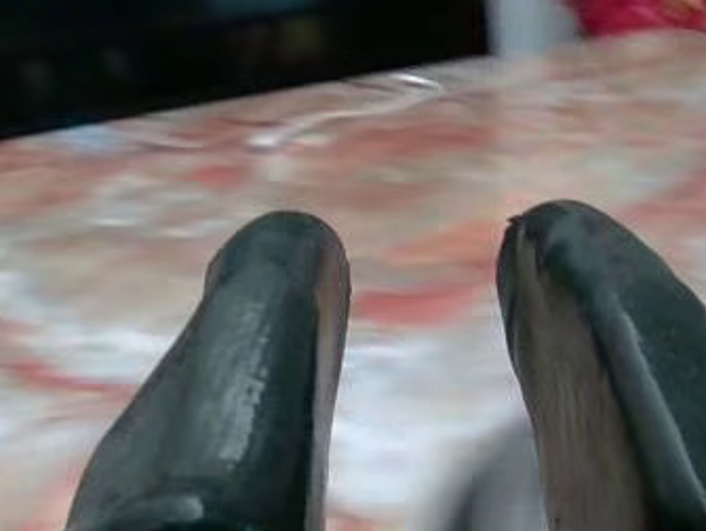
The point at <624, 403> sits 6.3 centimeters from the camera.
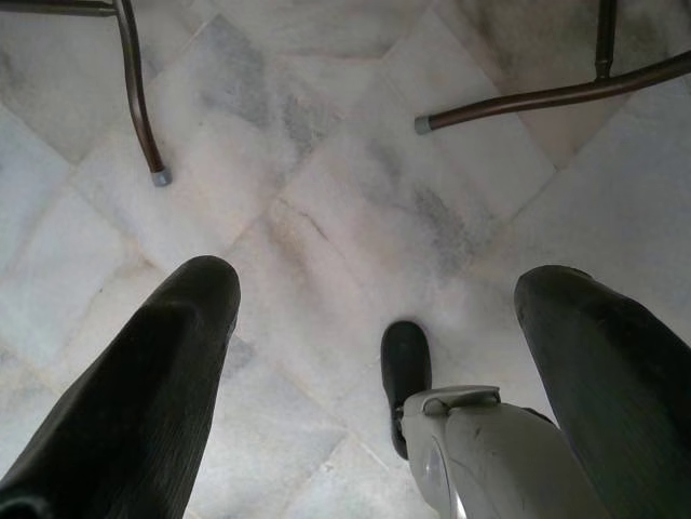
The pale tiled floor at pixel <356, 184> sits 64.9 centimeters from the camera.
